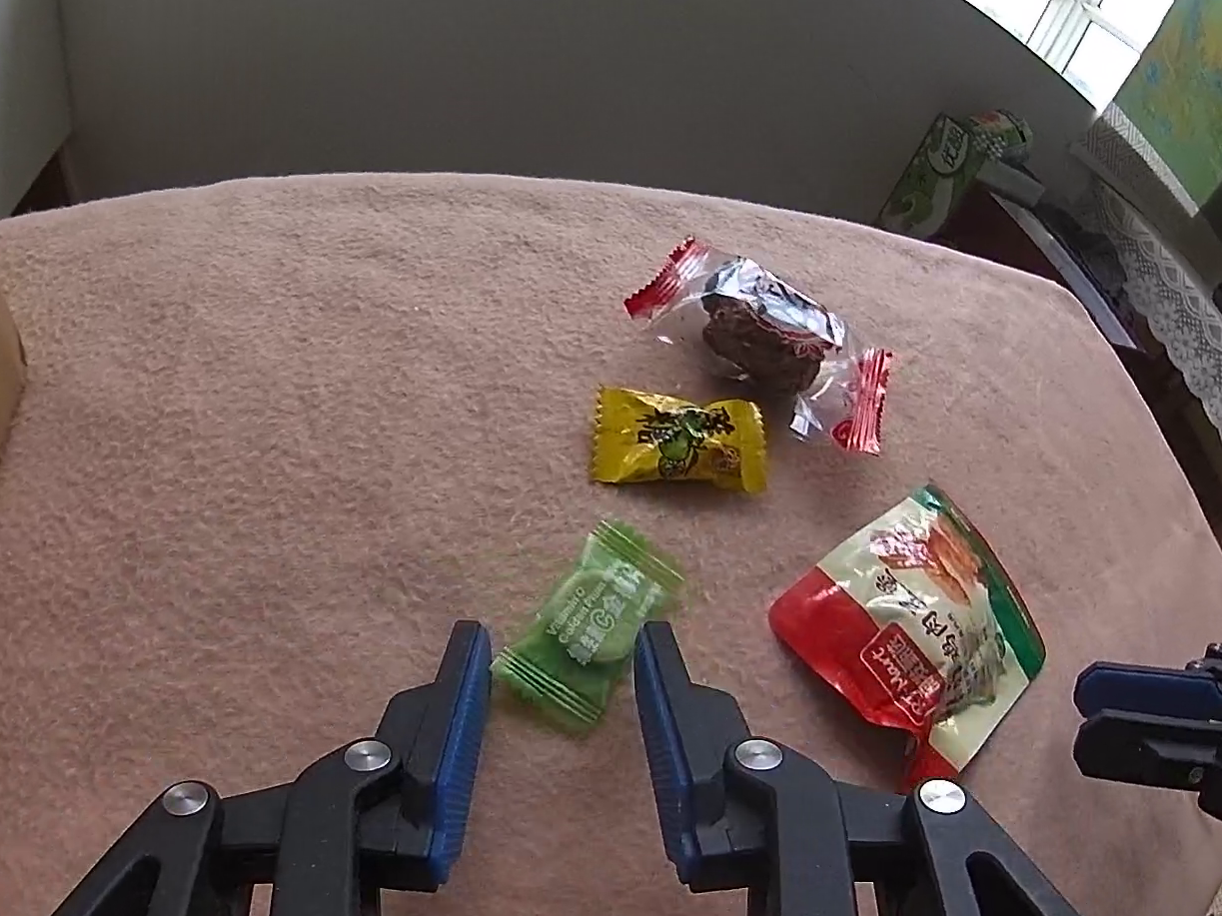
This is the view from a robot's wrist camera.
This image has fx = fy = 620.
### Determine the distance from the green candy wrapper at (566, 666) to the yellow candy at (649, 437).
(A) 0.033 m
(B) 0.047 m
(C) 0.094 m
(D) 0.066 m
(D)

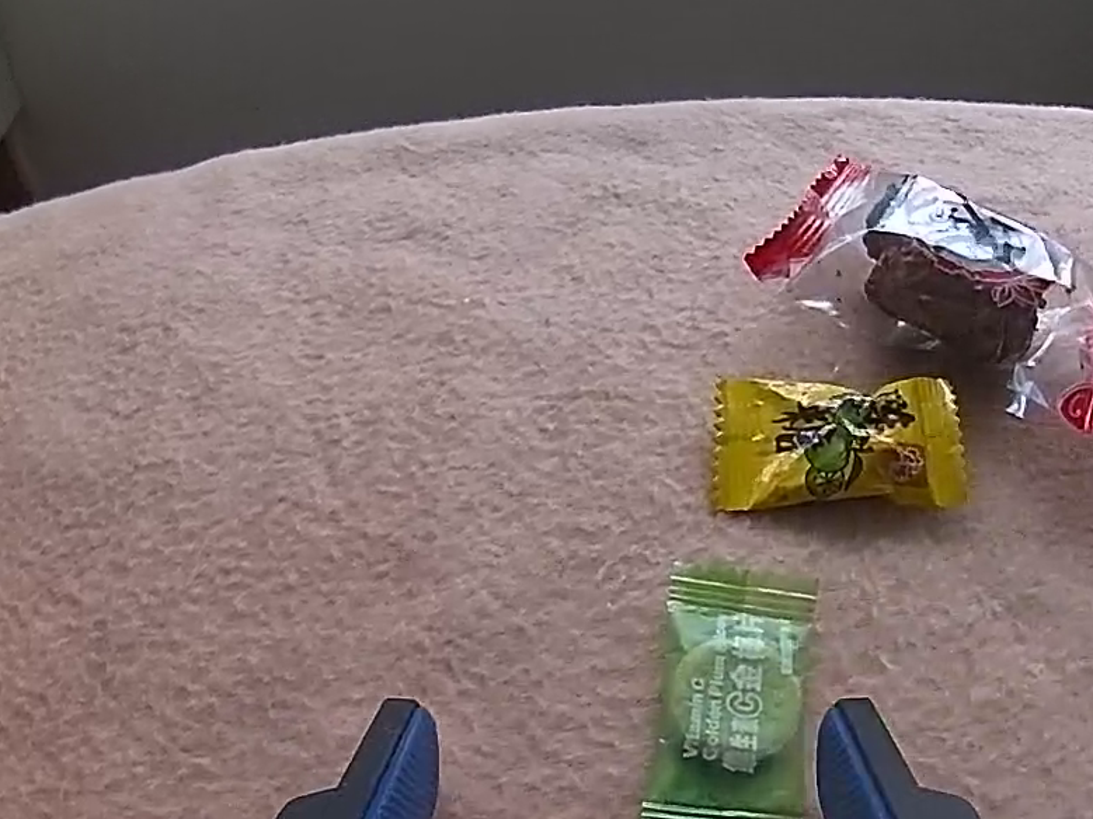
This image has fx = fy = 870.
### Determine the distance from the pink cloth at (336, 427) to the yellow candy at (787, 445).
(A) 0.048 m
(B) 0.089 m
(B)

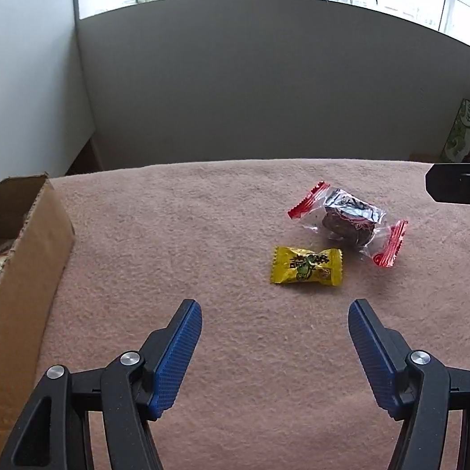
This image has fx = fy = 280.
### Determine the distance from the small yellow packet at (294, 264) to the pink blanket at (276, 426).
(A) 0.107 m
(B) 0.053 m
(A)

